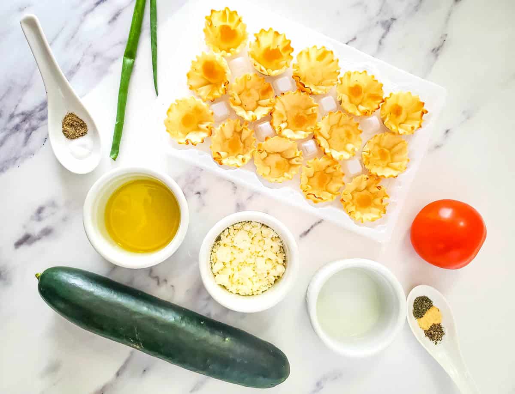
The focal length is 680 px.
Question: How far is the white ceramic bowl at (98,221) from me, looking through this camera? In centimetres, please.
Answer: 57.5 cm.

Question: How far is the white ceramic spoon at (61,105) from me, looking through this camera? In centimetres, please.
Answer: 60.6 cm.

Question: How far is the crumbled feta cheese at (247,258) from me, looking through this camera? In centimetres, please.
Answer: 59.5 cm.

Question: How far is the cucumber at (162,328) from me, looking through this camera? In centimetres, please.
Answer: 57.0 cm.

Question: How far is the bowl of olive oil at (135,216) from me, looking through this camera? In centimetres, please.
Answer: 59.0 cm.

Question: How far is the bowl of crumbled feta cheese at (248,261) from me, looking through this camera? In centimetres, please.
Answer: 59.4 cm.

